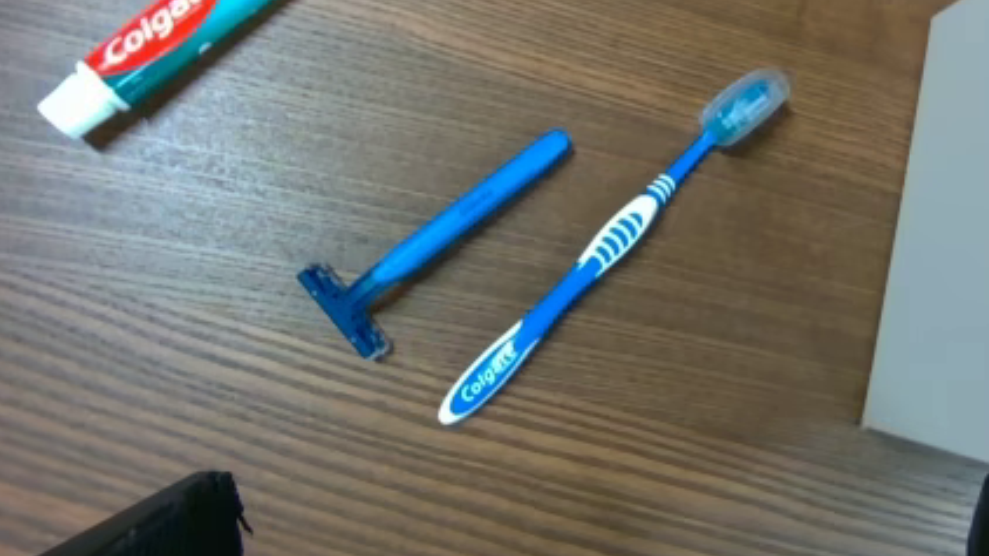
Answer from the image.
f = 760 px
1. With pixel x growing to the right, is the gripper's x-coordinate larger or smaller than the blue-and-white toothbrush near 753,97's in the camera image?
smaller
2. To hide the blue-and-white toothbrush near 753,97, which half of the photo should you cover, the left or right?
right
